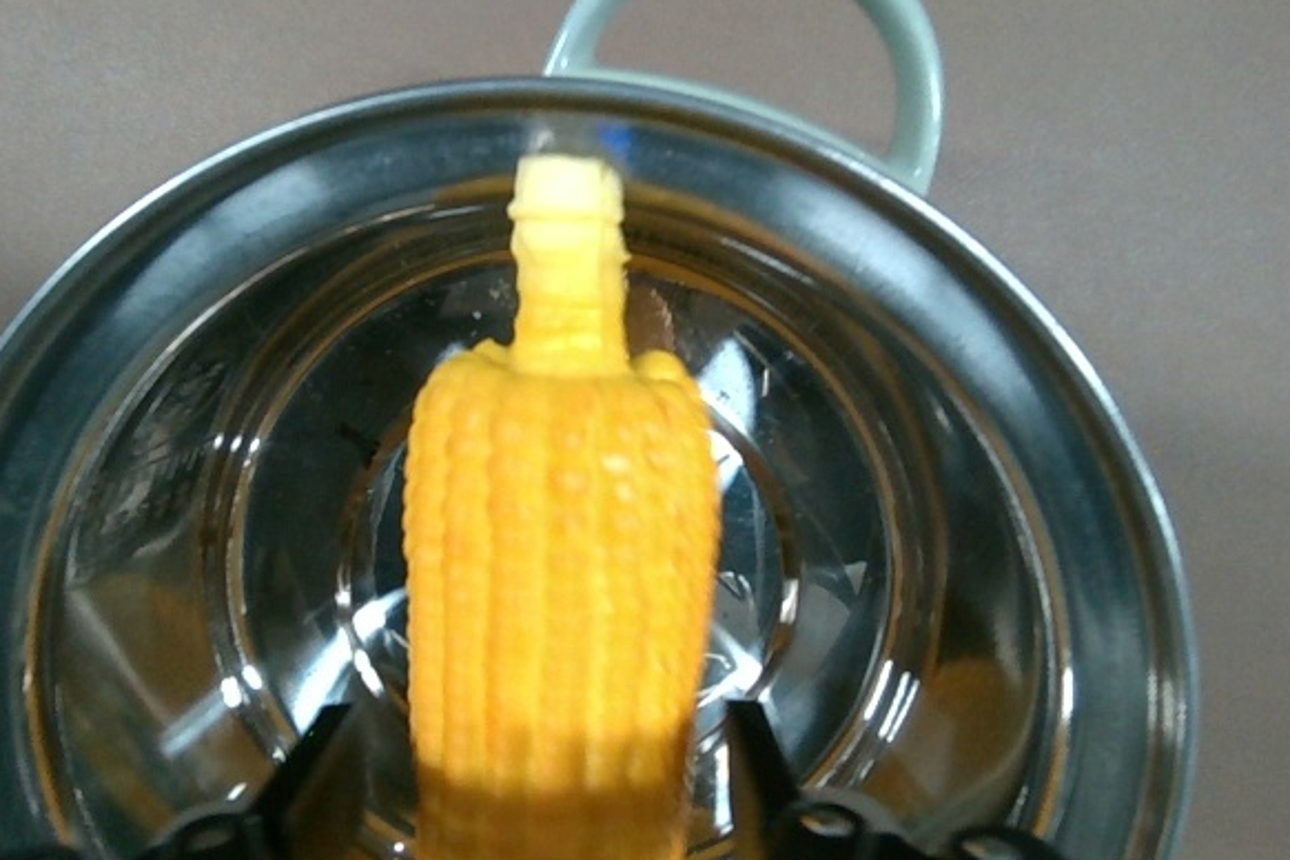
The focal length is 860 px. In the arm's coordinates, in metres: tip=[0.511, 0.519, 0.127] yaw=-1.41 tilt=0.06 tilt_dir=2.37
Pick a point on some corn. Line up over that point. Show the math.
Corn: at (557, 617)
Spot straight below the gripper: (545, 730)
Offset right in the picture ≈ 0.004 m
Offset up in the picture ≈ 0.028 m
Picture right, in the arm's axes = (cos(yaw), sin(yaw)) = (cos(-1.41), sin(-1.41)) = (0.160, -0.987)
Picture up, in the arm's axes = (-sin(yaw), cos(yaw)) = (0.987, 0.160)
Move = offset right × picture right + offset up × picture up = 0.004 × (0.160, -0.987) + 0.028 × (0.987, 0.160) = (0.028, 0.001) m
Target = tip + move = (0.511, 0.519) + (0.028, 0.001) = (0.539, 0.520) m
Distance to move = √(0.028² + 0.001²) = 0.028 m
Lined up before moving (within 0.02 m)? 0.028 ≥ 0.02, so no
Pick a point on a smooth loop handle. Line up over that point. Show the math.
Smooth loop handle: at (754, 5)
Spot straight below the gripper: (545, 730)
Offset right in the picture ≈ 0.055 m
Offset up in the picture ≈ 0.167 m
Picture right, in the arm's axes = (cos(yaw), sin(yaw)) = (cos(-1.41), sin(-1.41)) = (0.160, -0.987)
Picture up, in the arm's axes = (-sin(yaw), cos(yaw)) = (0.987, 0.160)
Move = offset right × picture right + offset up × picture up = 0.055 × (0.160, -0.987) + 0.167 × (0.987, 0.160) = (0.174, -0.028) m
Target = tip + move = (0.511, 0.519) + (0.174, -0.028) = (0.685, 0.491) m
Distance to move = √(0.174² + (-0.028)²) = 0.176 m
Lined up before moving (within 0.02 m)? 0.176 ≥ 0.02, so no
